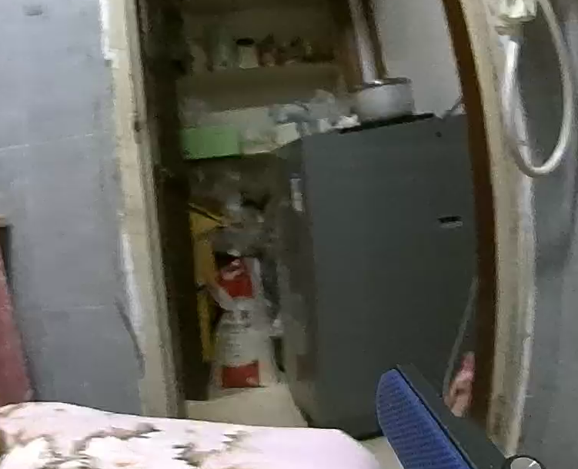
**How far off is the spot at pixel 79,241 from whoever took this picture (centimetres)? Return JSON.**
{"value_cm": 74}

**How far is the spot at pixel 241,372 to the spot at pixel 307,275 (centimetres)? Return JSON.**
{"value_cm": 62}

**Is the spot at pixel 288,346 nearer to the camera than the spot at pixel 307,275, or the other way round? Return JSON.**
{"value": "spot at pixel 307,275"}

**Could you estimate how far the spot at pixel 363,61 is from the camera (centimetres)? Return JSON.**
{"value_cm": 196}

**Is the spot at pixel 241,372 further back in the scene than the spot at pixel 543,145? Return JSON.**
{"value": true}

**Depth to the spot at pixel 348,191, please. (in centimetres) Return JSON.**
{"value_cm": 117}

